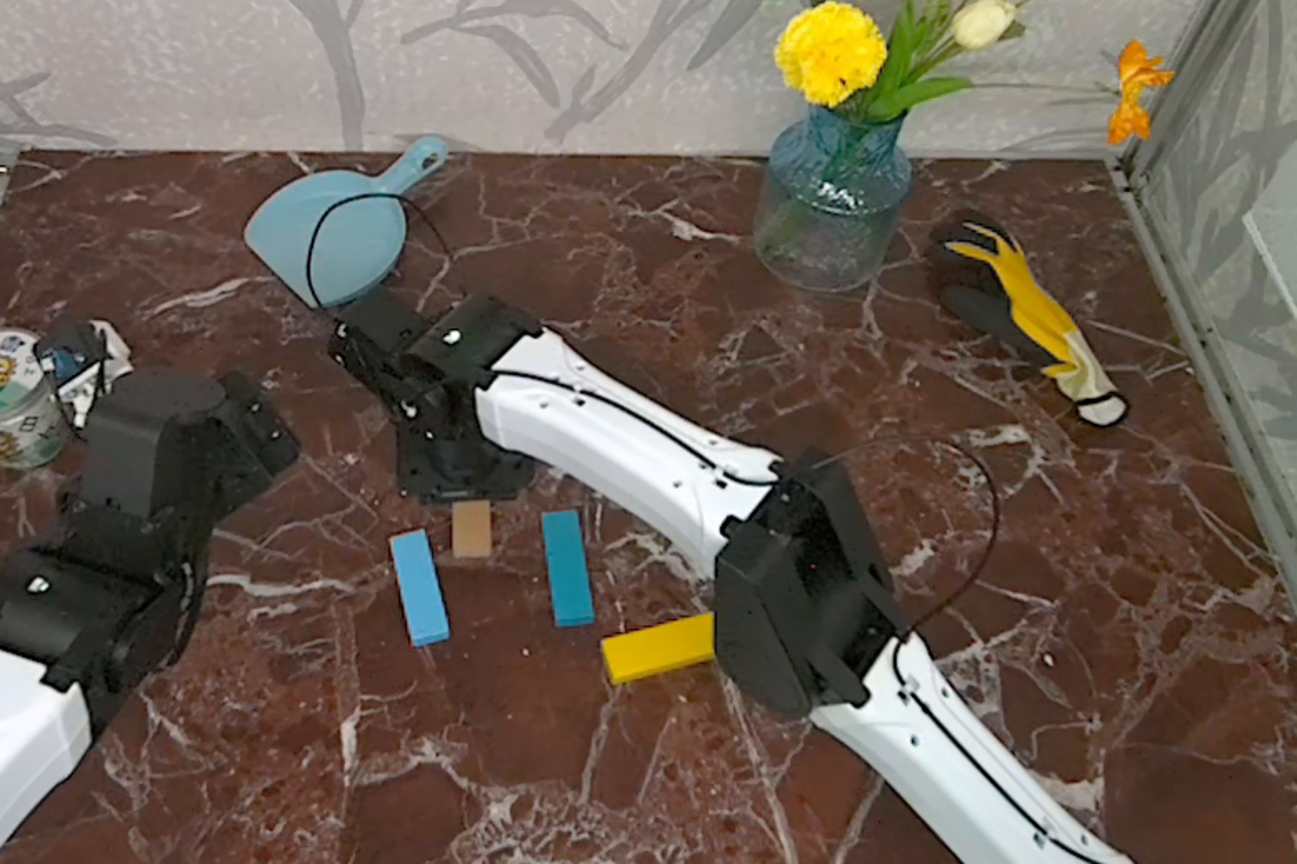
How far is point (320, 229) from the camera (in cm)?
84.8
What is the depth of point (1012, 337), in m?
1.069
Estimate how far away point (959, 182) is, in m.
1.222
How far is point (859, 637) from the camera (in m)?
0.677
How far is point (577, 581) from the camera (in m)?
0.937
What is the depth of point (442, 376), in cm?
73.2
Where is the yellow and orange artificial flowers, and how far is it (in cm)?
(836, 49), 89.0 cm
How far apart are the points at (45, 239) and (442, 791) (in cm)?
64.4
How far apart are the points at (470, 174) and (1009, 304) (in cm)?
51.6
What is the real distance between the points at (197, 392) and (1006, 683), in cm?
63.5
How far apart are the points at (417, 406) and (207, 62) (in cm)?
57.3
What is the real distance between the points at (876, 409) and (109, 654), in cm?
70.7
